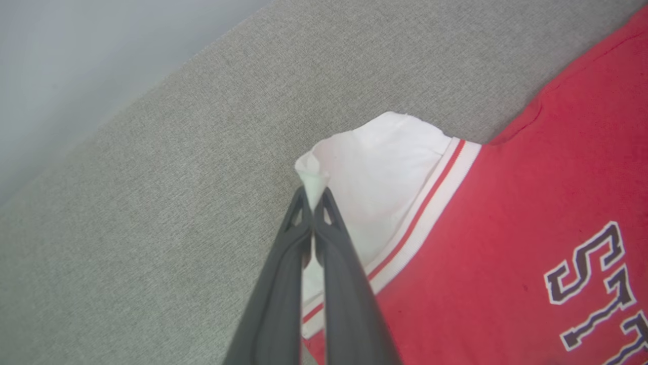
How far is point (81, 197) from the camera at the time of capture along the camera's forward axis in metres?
0.20

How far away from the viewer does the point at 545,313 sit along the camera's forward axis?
15.8 centimetres

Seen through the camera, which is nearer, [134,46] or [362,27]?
[362,27]

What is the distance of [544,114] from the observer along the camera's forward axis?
0.603 feet

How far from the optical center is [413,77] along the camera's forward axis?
0.649 feet

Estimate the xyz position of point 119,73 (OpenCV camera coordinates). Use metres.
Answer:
(-0.294, -0.142, 0.345)

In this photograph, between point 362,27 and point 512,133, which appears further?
point 362,27

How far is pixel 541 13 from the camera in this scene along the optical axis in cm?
20.5

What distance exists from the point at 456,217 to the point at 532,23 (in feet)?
0.60

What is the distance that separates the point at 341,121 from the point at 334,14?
106mm

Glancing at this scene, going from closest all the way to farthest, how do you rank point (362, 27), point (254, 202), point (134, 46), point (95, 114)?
point (254, 202) → point (362, 27) → point (134, 46) → point (95, 114)

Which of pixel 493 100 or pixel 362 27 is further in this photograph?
pixel 362 27

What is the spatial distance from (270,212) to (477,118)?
17.0cm

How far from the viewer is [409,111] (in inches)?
7.52

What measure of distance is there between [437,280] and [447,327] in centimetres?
2.9

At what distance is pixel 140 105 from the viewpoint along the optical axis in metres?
0.22

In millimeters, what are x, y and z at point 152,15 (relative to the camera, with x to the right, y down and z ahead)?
(-224, -204, 312)

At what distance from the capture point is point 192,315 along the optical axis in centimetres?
17.0

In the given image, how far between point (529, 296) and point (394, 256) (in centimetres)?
9.4

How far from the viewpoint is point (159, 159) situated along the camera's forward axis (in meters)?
0.20

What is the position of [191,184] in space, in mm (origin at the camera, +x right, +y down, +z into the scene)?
(-103, 9, 192)

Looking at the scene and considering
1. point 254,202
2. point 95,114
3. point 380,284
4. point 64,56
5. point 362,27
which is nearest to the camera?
point 380,284

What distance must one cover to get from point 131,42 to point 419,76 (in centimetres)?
36.9
